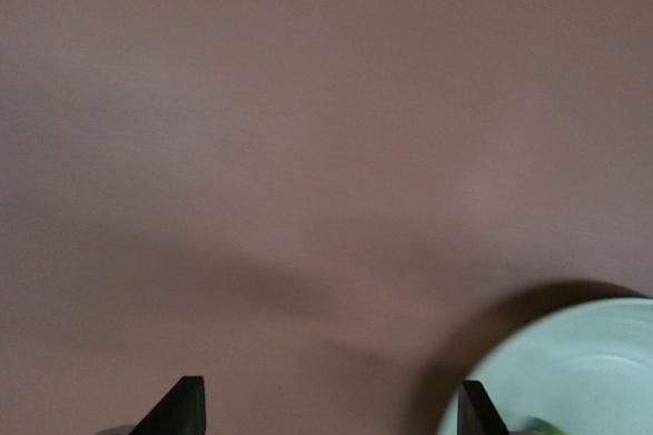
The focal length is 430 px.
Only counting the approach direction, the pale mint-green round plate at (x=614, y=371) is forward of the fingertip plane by eight centimetres.
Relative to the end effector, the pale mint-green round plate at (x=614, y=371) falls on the right.
